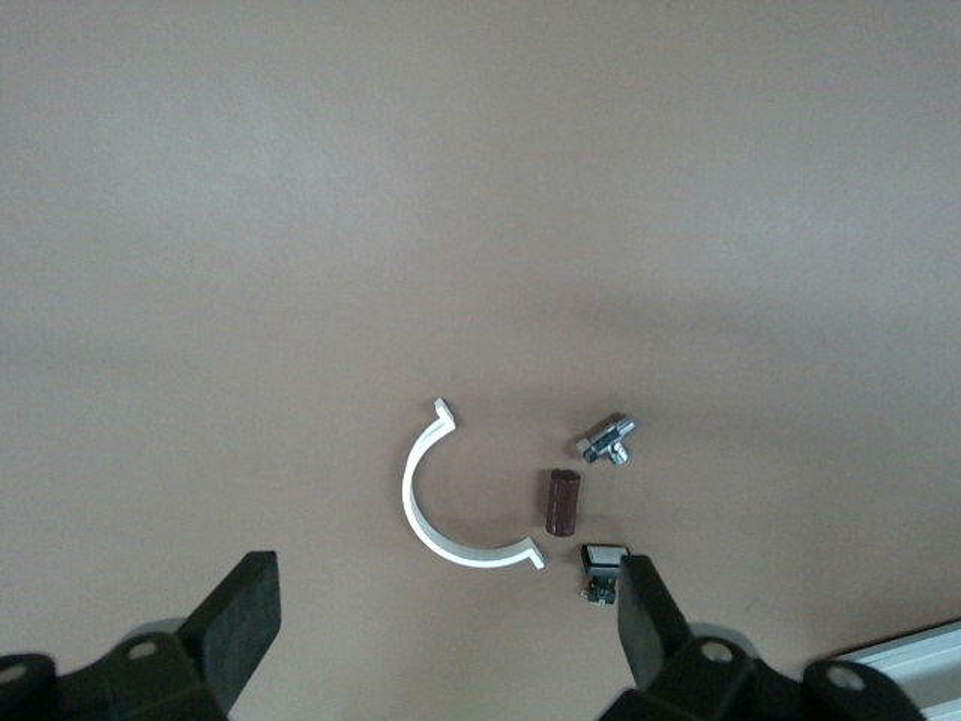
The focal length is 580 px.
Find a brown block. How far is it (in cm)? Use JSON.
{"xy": [563, 500], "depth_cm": 56.7}
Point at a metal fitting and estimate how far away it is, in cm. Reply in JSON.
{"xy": [608, 440], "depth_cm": 56.0}
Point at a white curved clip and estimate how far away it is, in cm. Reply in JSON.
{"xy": [430, 533], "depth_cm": 58.1}
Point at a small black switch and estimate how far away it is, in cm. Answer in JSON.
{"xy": [599, 568], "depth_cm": 57.8}
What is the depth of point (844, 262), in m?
0.551
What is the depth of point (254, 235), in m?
0.524
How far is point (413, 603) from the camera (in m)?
0.612
